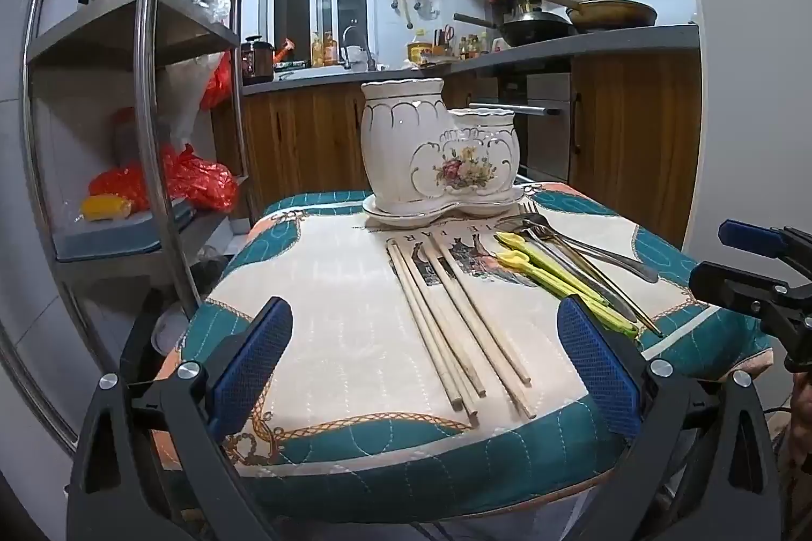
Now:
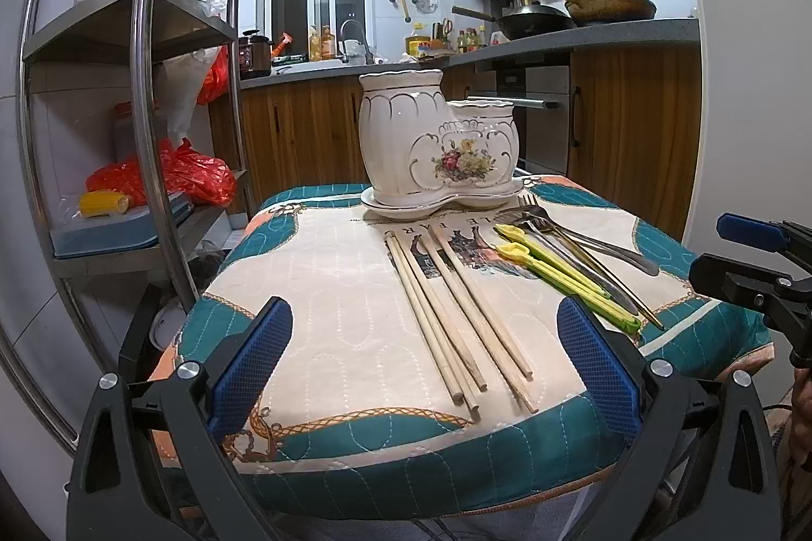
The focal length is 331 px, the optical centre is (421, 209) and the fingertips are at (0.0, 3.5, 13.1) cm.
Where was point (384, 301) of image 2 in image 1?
[385, 308]
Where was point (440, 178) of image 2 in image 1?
[441, 186]
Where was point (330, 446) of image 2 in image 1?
[331, 450]
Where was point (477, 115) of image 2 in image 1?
[478, 123]
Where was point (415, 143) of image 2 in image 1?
[416, 152]
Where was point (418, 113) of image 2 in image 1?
[419, 122]
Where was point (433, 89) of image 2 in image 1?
[434, 97]
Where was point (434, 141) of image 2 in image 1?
[435, 149]
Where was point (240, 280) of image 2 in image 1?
[242, 286]
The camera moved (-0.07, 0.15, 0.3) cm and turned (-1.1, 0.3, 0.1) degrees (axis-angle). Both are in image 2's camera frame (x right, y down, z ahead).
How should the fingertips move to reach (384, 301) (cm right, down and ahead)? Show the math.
Same point in image 1: (385, 308)
Lens distortion: small
Corrected for the turn = (385, 308) rotated by (1.1, -0.3, -0.1) degrees = (384, 301)
Disparity in x = 384 − 384 = 0 px, too small to triangulate
Depth ≈ 21.3 cm
Right of the camera ≈ -2.5 cm
Down from the camera ≈ 6.1 cm
Offset = (right, down, depth) − fingertips = (-2.5, 6.1, 21.3) − (0.0, 3.5, 13.1) = (-2.5, 2.6, 8.2) cm
Would the fingertips close on that exact spot? no
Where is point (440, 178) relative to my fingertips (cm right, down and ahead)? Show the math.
Same point in image 1: (441, 186)
Lens distortion: small
Corrected for the turn = (441, 186) rotated by (1.1, -0.3, -0.1) degrees = (439, 180)
Disparity in y = 180 − 178 = 2 px, too small to triangulate
Depth ≈ 33.5 cm
Right of the camera = (x − centre x) × depth / focal length = (440 − 421) × 33.5 / 331 = 1.9 cm
Down from the camera = (y − centre y) × depth / focal length = (178 − 209) × 33.5 / 331 = -3.1 cm
Offset = (right, down, depth) − fingertips = (1.9, -3.1, 33.5) − (0.0, 3.5, 13.1) = (1.9, -6.6, 20.4) cm
Would the fingertips close on that exact spot? no
